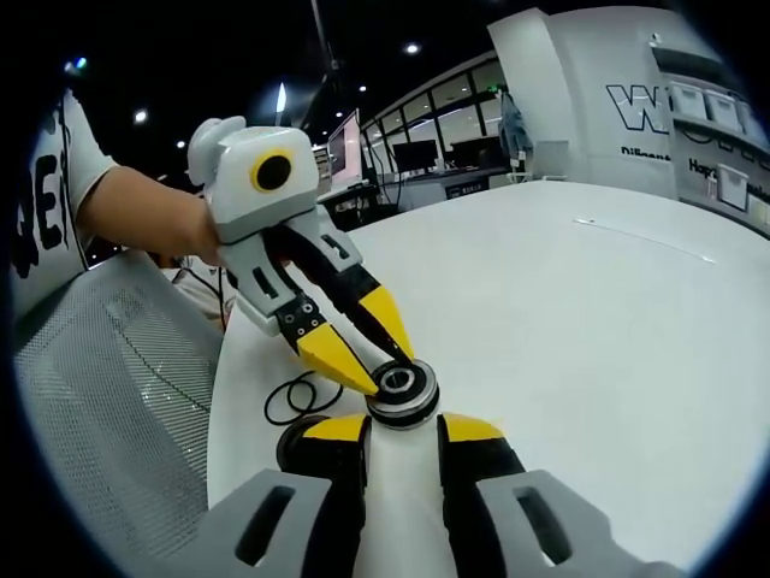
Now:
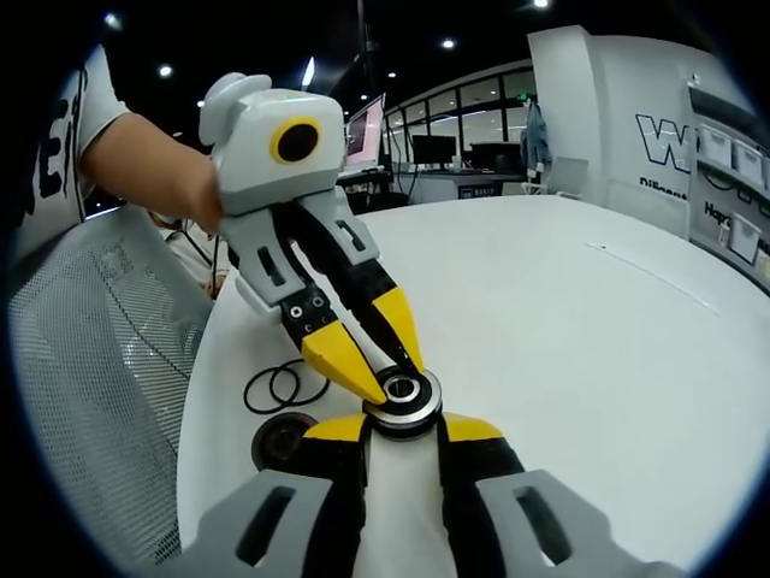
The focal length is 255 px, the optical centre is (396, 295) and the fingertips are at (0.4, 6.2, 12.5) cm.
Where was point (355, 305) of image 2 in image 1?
[347, 308]
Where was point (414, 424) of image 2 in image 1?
[411, 411]
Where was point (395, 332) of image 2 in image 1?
[383, 327]
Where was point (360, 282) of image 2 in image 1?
[347, 286]
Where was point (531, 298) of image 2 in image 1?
[523, 280]
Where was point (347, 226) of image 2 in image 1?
[331, 239]
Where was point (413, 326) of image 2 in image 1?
[399, 319]
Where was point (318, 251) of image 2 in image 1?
[309, 265]
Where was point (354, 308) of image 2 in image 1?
[347, 312]
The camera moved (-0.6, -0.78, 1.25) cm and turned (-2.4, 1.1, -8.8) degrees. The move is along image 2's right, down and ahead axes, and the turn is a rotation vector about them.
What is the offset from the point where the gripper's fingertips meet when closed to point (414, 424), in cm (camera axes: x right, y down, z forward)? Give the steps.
In image 1: (411, 411)
Lens distortion: too large to triangulate
Depth ≈ 11.6 cm
Right of the camera ≈ 0.9 cm
Down from the camera ≈ 6.5 cm
From the fingertips = (right, down, depth) − fingertips = (0.9, 6.5, 11.6) − (0.4, 6.2, 12.5) = (0.5, 0.3, -0.9) cm
Between the fingers? yes
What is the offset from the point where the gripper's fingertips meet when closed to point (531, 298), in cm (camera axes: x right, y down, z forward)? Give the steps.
In image 1: (523, 280)
Lens distortion: too large to triangulate
Depth ≈ 22.9 cm
Right of the camera ≈ 13.4 cm
Down from the camera ≈ 0.3 cm
From the fingertips = (right, down, depth) − fingertips = (13.4, 0.3, 22.9) − (0.4, 6.2, 12.5) = (13.0, -5.9, 10.4) cm
Between the fingers? no
